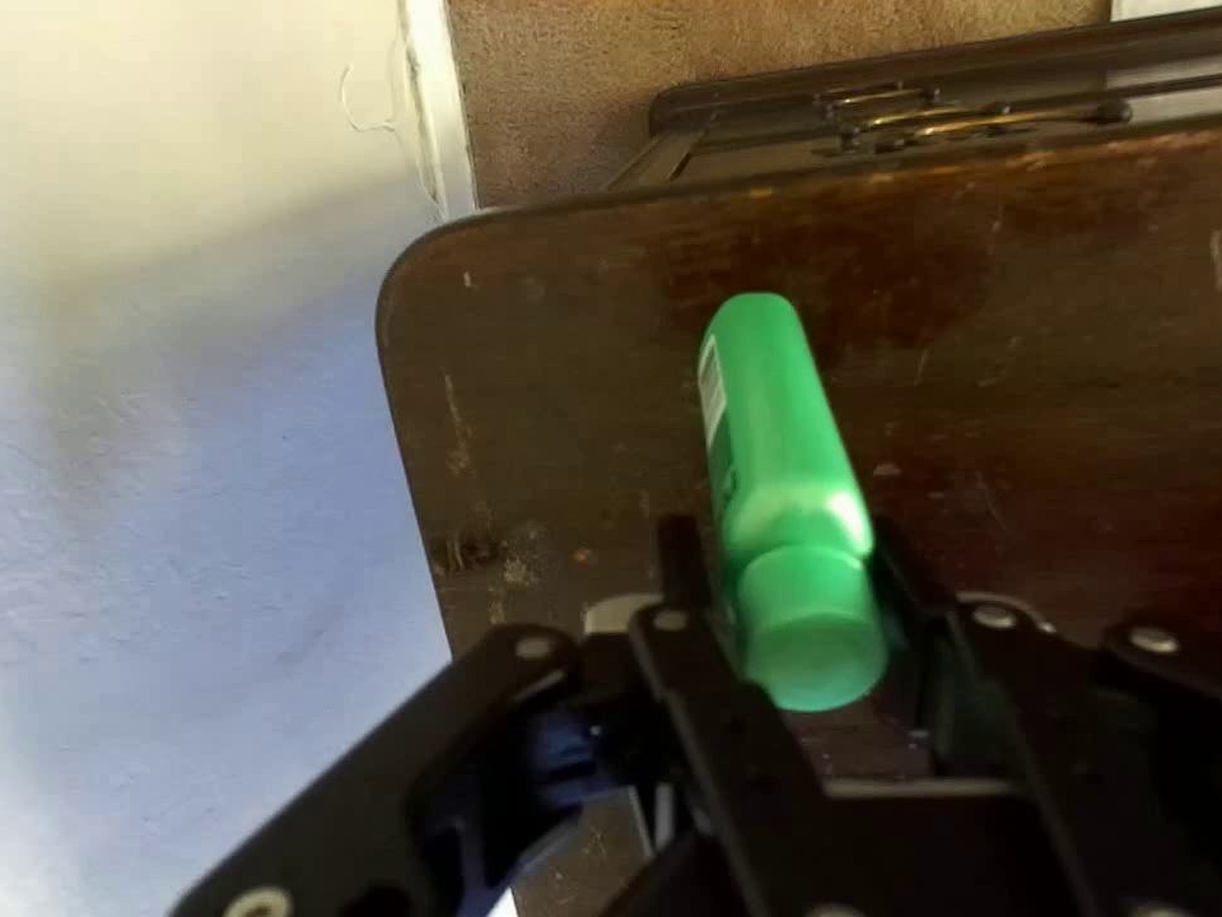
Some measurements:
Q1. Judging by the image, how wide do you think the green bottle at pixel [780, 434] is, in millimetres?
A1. 25 millimetres or so.

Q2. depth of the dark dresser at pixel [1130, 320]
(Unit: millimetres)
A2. Depth: 205 millimetres.

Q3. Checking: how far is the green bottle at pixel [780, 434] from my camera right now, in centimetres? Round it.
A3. Approximately 17 centimetres.

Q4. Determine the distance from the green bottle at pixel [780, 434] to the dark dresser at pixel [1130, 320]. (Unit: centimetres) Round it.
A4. My estimate is 10 centimetres.

